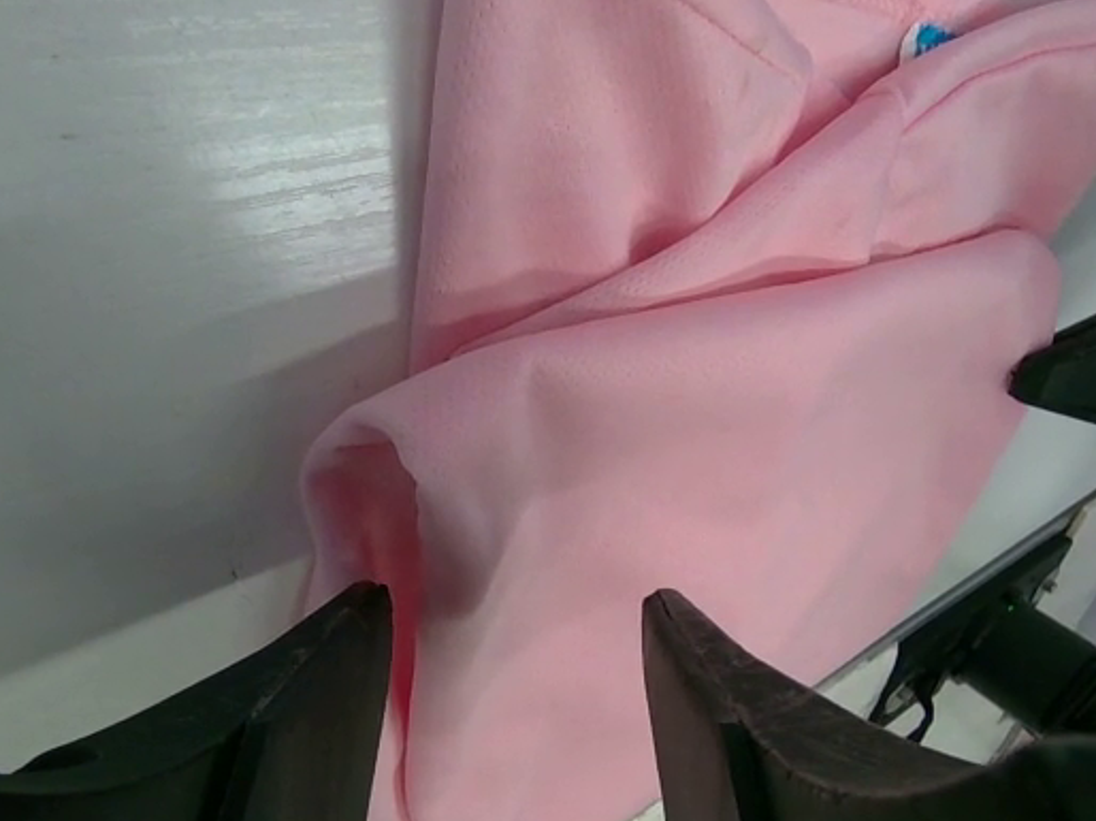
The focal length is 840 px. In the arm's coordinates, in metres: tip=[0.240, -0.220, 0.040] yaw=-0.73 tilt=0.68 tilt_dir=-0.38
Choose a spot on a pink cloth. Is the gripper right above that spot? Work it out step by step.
Pink cloth: at (568, 514)
Spot straight below the gripper: (503, 578)
Offset right in the image ~ 0.019 m
Offset up in the image ~ 0.003 m
Image right, in the arm's axes = (cos(yaw), sin(yaw)) = (cos(-0.73), sin(-0.73)) = (0.745, -0.667)
Image up, in the arm's axes = (-sin(yaw), cos(yaw)) = (0.667, 0.745)
Move = offset right * image right + offset up * image up = 0.019 * (0.745, -0.667) + 0.003 * (0.667, 0.745) = (0.016, -0.010) m
Target = tip + move = (0.240, -0.220) + (0.016, -0.010) = (0.256, -0.230) m
Distance to move = sqrt(0.016**2 + (-0.010)**2) = 0.019 m
Lined up (within 0.02 m)? 0.019 < 0.02, so yes
